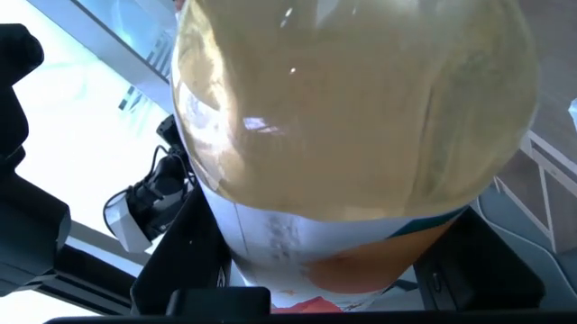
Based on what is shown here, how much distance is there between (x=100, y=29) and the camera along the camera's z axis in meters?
2.142

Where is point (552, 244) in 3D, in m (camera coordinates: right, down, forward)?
(0.790, 0.256, 0.873)

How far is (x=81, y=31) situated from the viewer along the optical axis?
6.993 ft

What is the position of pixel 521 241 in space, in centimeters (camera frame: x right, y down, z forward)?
(79.9, 28.3, 99.9)

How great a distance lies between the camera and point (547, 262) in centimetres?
92.9

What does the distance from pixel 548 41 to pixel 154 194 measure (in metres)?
0.900

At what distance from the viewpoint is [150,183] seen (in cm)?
58.3

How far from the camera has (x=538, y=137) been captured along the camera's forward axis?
0.536 m

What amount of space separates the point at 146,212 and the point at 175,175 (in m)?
0.111

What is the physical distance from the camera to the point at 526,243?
981mm

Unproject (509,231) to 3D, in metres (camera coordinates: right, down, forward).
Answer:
(0.779, 0.255, 1.025)

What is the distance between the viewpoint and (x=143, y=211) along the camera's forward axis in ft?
1.975

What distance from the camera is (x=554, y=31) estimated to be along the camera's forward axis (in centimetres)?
64.4

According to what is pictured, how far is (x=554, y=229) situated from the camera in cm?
81.8

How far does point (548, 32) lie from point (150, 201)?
93.5cm
